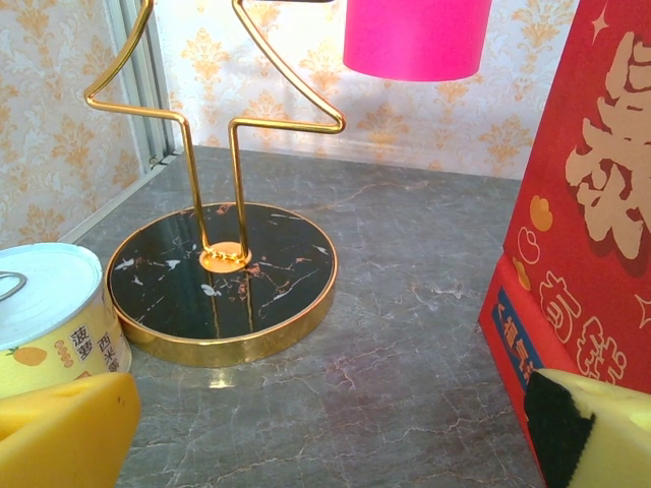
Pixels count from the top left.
Comparing pixel (364,183) with pixel (237,439), the object at greater depth is pixel (364,183).
Measured from the camera, pixel (364,399) is 21 centimetres away.
Pixel (410,161) lies at roughly 49 centimetres from the camera.
